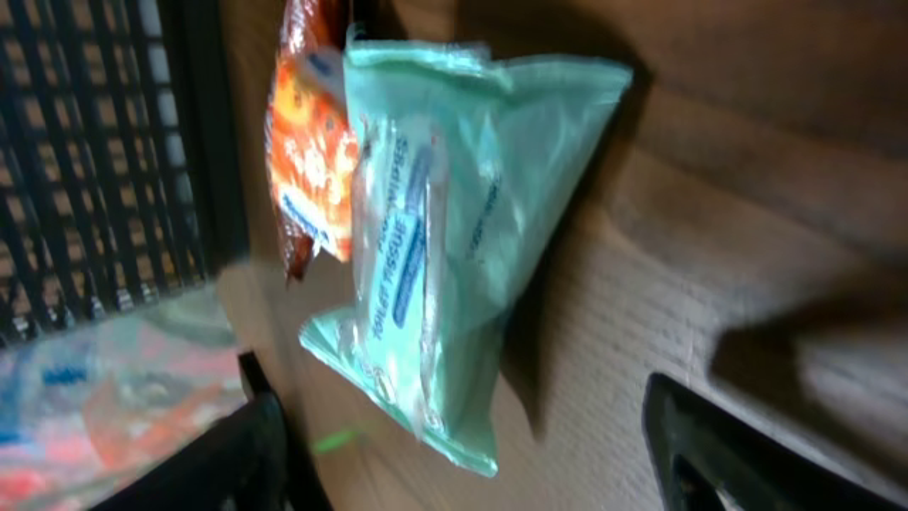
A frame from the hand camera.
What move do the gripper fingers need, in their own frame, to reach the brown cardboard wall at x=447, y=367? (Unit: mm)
Brown cardboard wall not found.
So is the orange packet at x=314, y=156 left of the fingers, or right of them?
Left.
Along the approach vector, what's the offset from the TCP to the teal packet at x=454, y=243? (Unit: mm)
28 millimetres.
